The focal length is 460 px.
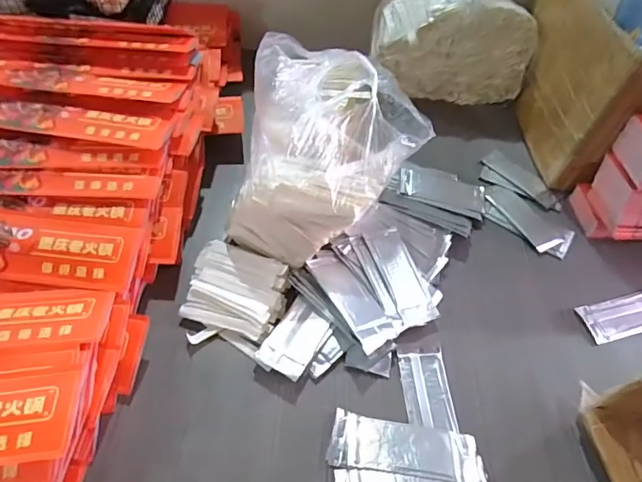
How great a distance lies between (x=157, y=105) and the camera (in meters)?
0.535

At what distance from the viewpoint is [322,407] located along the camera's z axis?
1.471 feet

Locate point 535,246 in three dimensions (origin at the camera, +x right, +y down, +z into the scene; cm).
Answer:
(28.2, 0.7, 60.0)

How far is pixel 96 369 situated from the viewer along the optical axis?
414 millimetres

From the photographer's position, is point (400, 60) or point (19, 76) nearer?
point (19, 76)

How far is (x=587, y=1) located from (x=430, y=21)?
0.666ft

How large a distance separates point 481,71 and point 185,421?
2.181 feet

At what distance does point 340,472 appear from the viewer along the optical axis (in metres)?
0.413

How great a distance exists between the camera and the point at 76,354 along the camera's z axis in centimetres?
38.9

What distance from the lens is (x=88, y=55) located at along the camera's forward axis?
0.575 meters

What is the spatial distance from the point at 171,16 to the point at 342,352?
59.4 centimetres

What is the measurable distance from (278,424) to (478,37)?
621mm

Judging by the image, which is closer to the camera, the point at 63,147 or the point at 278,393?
the point at 278,393

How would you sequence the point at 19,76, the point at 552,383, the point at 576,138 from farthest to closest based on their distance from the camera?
the point at 576,138, the point at 19,76, the point at 552,383

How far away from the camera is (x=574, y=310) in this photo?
0.548 meters

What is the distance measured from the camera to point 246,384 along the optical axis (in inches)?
18.05

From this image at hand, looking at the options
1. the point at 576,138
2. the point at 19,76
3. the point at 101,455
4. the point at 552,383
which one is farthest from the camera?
the point at 576,138

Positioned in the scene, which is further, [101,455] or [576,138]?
[576,138]

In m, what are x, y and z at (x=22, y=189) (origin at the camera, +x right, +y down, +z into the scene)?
(-0.319, -0.055, 0.487)

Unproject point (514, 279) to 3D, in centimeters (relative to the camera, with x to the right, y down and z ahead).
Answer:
(24.0, 4.8, 56.8)

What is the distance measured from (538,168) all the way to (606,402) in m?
0.375

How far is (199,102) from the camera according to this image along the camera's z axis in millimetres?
592

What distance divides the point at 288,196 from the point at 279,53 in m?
0.140
